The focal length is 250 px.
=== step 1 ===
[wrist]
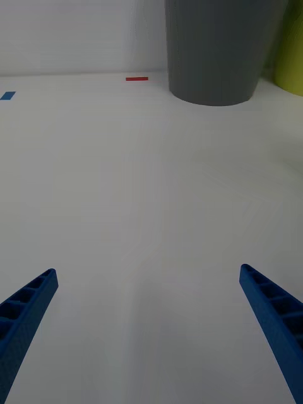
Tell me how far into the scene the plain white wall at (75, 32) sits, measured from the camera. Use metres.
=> 0.470 meters
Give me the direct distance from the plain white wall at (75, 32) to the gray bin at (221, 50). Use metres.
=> 0.294 meters
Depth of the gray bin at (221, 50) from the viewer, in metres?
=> 0.349 meters
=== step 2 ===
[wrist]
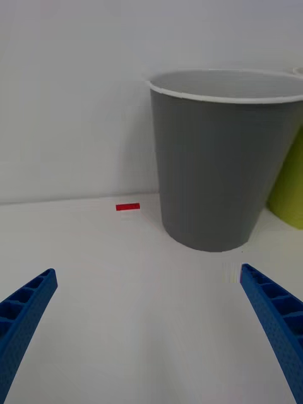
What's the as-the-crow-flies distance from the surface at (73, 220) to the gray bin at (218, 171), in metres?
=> 0.277 meters
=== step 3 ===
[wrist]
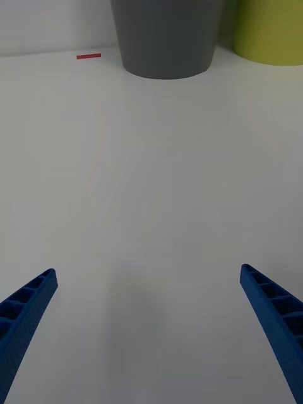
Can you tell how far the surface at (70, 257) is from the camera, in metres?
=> 0.183 meters
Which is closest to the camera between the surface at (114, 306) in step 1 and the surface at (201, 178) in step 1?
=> The surface at (114, 306) in step 1
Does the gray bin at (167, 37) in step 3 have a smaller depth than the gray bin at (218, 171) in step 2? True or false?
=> False
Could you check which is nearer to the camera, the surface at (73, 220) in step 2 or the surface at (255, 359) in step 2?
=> The surface at (255, 359) in step 2
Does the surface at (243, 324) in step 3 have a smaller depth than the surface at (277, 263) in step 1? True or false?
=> True
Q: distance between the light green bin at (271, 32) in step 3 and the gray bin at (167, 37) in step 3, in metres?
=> 0.172 meters
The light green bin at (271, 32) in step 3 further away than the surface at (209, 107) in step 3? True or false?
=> True
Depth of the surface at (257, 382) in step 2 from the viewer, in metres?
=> 0.240 meters
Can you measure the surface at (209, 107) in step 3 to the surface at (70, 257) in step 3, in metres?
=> 0.257 meters
